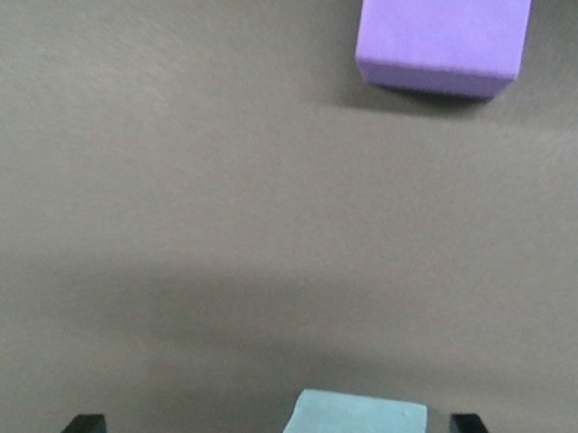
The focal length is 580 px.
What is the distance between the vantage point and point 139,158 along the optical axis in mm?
303

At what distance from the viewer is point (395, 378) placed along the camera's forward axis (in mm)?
284

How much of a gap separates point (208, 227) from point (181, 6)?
0.112m

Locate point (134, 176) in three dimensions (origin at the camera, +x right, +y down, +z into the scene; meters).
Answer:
(-0.080, -0.020, 0.304)

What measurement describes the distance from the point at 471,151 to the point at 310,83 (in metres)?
0.083

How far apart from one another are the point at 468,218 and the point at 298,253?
0.084m

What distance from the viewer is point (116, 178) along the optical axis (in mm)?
306

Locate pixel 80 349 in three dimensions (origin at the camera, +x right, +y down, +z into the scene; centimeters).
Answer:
(-11.2, 7.2, 31.5)

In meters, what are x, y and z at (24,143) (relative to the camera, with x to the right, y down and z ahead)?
(-0.141, -0.039, 0.315)

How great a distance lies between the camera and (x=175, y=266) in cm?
30.2

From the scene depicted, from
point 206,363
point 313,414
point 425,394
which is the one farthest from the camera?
point 206,363

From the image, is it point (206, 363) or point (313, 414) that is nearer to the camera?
point (313, 414)

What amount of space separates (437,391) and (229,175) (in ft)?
0.486

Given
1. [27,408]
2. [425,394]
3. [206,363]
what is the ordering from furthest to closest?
1. [27,408]
2. [206,363]
3. [425,394]

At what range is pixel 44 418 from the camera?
12.65 inches

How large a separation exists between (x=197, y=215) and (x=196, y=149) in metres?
0.034

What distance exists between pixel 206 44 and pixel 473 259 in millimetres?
168

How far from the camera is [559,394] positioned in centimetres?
27.0

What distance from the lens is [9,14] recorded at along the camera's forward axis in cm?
31.2

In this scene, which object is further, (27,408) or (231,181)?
(27,408)

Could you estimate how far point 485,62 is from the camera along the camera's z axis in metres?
0.219

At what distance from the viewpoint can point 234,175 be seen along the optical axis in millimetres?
294
